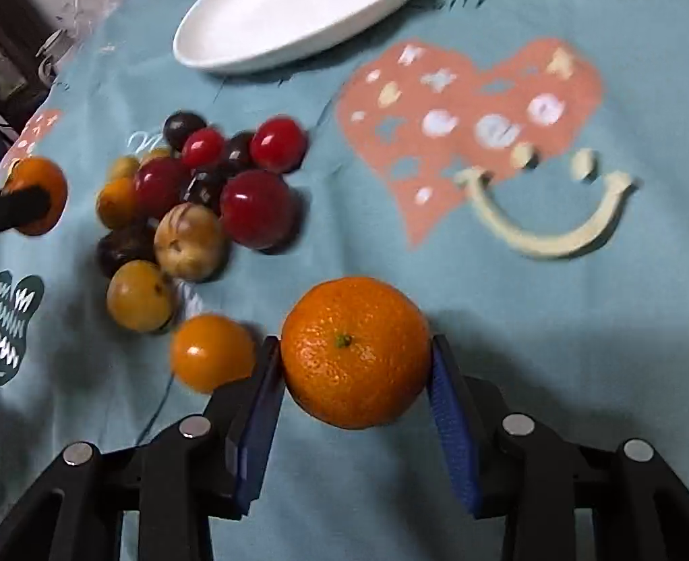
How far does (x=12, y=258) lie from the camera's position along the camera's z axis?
0.34 metres

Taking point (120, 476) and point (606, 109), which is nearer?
point (120, 476)

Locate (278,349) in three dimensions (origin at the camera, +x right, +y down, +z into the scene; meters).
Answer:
(-0.019, 0.020, 0.115)

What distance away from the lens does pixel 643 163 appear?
0.464 feet

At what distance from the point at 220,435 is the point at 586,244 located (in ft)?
0.48

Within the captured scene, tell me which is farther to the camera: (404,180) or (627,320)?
(404,180)

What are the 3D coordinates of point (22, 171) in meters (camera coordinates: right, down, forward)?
(-0.178, -0.054, 0.171)

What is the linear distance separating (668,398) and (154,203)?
0.28 metres

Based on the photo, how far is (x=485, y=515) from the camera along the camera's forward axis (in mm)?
66

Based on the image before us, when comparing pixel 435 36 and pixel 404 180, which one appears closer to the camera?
pixel 404 180

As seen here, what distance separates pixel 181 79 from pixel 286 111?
16.2 cm

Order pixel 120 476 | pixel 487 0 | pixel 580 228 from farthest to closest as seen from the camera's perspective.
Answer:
pixel 487 0 > pixel 580 228 > pixel 120 476

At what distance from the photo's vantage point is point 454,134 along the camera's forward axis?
19.0 cm

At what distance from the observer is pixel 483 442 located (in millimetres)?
74

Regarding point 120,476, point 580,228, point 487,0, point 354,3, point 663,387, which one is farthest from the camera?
point 354,3

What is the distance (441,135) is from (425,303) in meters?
0.09

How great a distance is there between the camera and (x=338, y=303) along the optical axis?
112mm

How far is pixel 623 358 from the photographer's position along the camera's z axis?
0.405 ft

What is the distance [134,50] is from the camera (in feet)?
1.37

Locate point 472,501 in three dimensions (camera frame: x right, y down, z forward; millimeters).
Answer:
(23, 41, 66)

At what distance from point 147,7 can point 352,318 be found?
657 mm

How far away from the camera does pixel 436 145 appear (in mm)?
191

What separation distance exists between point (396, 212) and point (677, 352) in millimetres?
135
